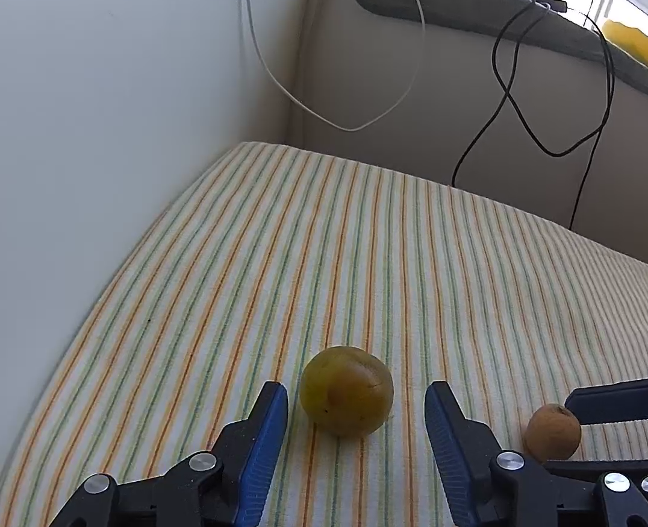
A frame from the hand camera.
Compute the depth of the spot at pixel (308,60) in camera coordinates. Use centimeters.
Around 39.9 centimeters.
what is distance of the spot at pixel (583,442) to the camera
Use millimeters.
Around 129 millimeters.
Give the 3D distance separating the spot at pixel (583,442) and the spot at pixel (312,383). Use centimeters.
Around 13.4 centimeters.
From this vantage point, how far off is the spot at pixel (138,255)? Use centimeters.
Around 17.6 centimeters.
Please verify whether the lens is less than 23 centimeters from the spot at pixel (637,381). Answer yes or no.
Yes.
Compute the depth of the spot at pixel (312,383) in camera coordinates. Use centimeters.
Around 11.9 centimeters.
